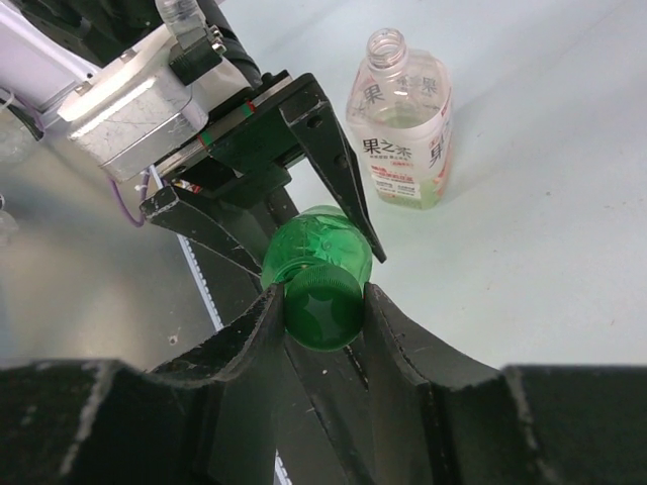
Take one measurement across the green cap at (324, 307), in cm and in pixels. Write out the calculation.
True span: about 3.0 cm
Edges: (324, 264), (324, 350)
Span in pixels = 350 - 264 = 86 px
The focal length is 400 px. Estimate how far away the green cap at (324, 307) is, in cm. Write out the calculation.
Depth = focal length * true span / span in pixels = 400 * 3.0 / 86 = 14.0 cm
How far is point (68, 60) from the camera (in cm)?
39.9
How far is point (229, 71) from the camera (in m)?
0.175
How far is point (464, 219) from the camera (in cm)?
44.6
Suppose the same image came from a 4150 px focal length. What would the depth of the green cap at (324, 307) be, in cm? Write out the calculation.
Depth = focal length * true span / span in pixels = 4150 * 3.0 / 86 = 144.8 cm
